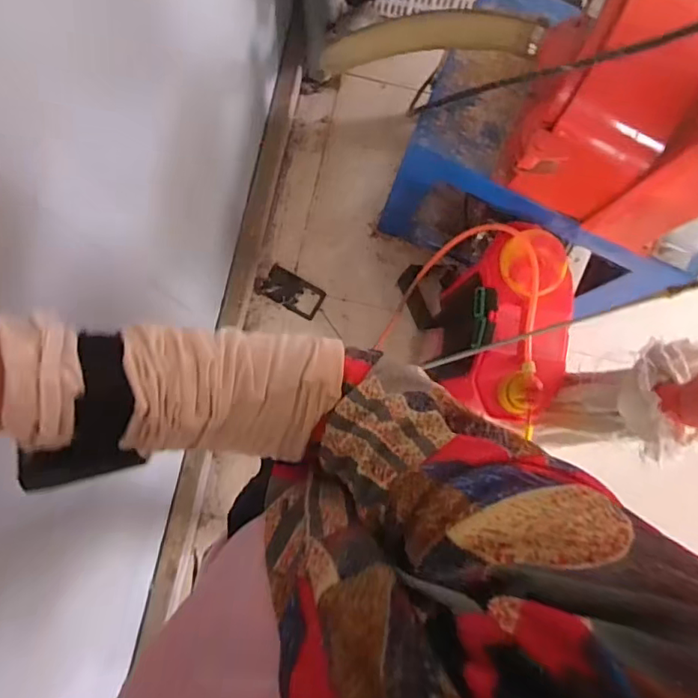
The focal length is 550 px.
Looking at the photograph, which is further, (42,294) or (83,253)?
(83,253)

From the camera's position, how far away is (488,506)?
23.3 centimetres

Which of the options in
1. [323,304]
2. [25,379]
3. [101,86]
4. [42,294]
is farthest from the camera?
[323,304]

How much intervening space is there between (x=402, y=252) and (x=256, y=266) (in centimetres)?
38.1

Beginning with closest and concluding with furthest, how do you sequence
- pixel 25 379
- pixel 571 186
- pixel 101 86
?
pixel 25 379
pixel 101 86
pixel 571 186

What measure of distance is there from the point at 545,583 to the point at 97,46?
2.094 feet

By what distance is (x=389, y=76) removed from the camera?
1.492 m

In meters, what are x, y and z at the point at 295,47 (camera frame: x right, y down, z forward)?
(-0.136, -0.767, 1.411)

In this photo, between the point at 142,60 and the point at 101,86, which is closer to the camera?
the point at 101,86

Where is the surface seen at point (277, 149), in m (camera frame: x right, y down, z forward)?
(-0.181, -0.504, 1.401)

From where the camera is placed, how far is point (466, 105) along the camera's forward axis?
972mm

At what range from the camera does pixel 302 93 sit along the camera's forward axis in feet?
4.801

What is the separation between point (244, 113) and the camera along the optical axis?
1159mm

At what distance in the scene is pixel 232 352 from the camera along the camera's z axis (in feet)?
1.052

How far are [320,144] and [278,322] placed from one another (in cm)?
50.3

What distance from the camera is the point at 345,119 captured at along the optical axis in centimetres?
150.3

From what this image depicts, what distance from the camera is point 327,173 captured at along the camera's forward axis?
150.0cm

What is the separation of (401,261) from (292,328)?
0.334 meters

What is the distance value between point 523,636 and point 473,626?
20 millimetres

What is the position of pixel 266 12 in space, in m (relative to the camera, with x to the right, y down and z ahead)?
(-0.166, -0.680, 1.122)

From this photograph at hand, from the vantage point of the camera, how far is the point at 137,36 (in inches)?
25.26

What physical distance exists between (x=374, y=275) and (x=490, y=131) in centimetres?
54.4

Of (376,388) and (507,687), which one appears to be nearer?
(507,687)
